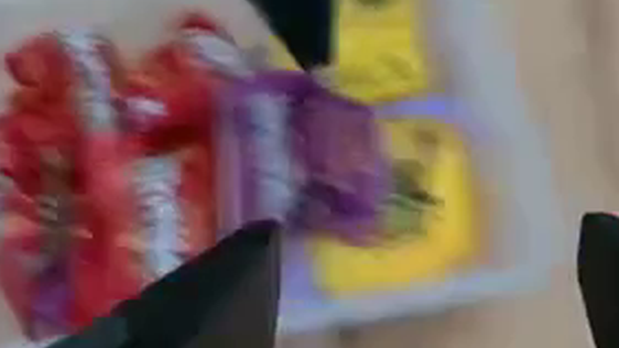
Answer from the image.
* **nearer the camera, the surface at 294,155 or the surface at 157,42:** surface at 294,155
* **depth of the surface at 540,71 (cm):** 36.3
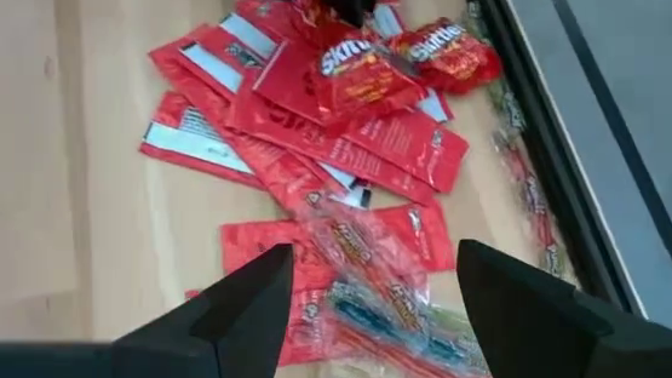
* **nearer the camera, the surface at 280,5 or the surface at 137,172:** surface at 137,172
* **depth of the surface at 189,262 (cm):** 23.9
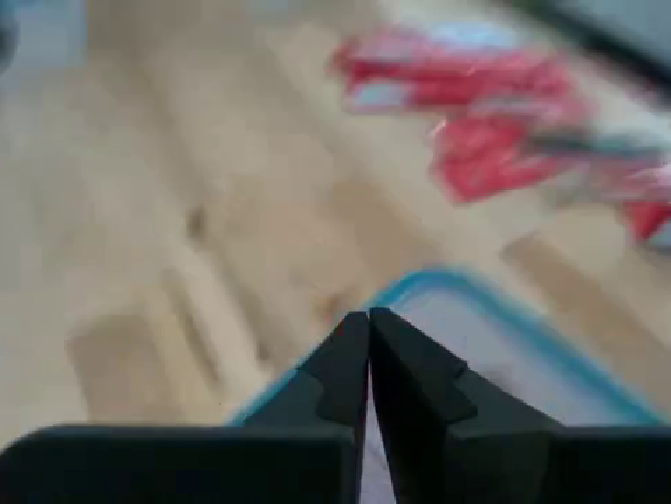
* **nearer the camera, the surface at 380,94 or the surface at 241,241:** surface at 241,241
* **depth of the surface at 83,256 (cm):** 30.5
